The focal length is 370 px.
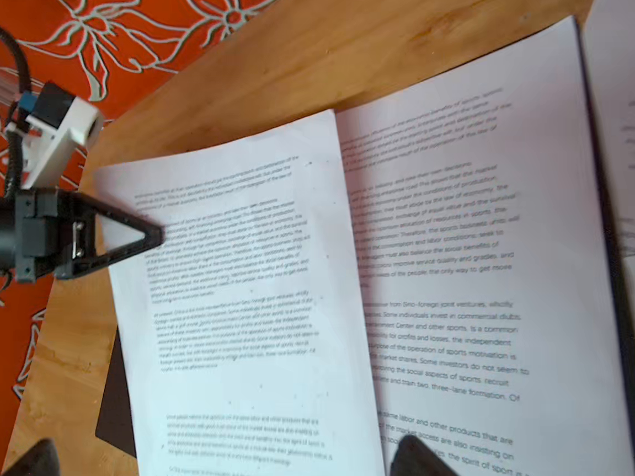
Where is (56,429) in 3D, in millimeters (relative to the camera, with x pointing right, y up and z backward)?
(-393, -274, -484)

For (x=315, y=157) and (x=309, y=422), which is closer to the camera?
(x=309, y=422)

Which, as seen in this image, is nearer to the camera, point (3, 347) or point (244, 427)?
point (244, 427)

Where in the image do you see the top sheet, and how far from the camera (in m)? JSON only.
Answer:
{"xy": [244, 325], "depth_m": 0.296}

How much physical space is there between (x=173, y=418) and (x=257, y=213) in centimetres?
19.0

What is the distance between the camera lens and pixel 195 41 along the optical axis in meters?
0.557

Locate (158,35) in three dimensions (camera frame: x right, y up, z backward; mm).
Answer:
(-249, 300, -545)

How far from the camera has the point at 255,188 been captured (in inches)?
11.89

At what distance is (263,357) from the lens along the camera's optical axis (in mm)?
288

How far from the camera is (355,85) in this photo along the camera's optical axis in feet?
1.130

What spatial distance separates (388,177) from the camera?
29.6 cm

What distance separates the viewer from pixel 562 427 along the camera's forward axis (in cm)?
20.3

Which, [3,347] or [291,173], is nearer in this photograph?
[291,173]

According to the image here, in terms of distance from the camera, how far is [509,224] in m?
0.243

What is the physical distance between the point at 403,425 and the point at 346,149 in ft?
0.645

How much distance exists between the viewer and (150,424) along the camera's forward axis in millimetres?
321

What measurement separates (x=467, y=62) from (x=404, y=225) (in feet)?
0.380

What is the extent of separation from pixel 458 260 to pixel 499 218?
0.100 ft
